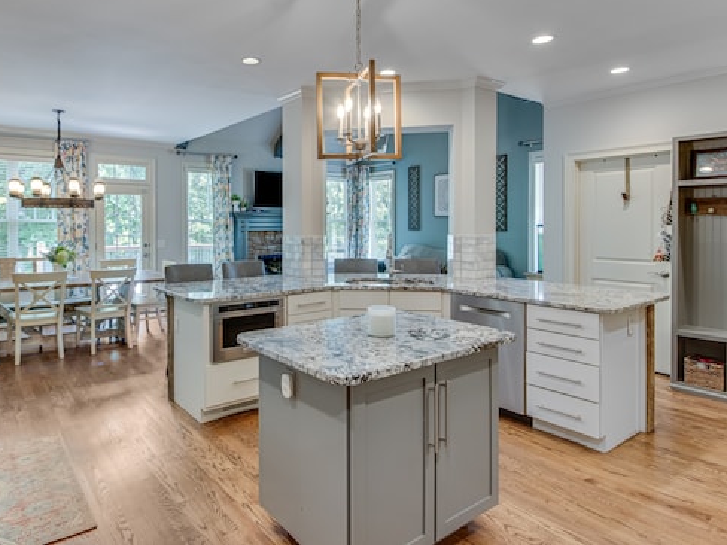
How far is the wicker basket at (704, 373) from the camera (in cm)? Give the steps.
Edges: (683, 373), (725, 373)
True size ≈ 32.7 cm
Size in pixels = 725 − 683 = 42 px
Focal length ≈ 480 px
Distance from the camera = focal length × true size / size in pixels = 480 × 32.7 / 42 = 373.7 cm
